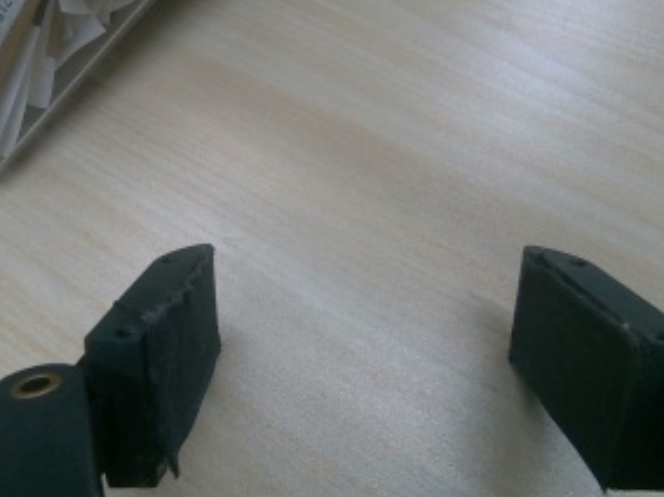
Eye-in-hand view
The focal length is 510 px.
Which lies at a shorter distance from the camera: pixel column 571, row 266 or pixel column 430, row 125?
Should be pixel column 571, row 266.
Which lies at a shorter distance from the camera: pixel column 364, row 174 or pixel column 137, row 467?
Should be pixel column 137, row 467.
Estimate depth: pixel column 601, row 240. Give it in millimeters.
Estimated at 121 millimetres.
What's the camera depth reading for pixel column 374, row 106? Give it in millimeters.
Roughly 140 millimetres.
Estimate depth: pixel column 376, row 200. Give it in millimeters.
About 125 millimetres.
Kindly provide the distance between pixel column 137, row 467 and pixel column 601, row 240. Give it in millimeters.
Just about 109 millimetres.
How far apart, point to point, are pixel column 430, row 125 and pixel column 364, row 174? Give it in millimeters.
25 millimetres or so.
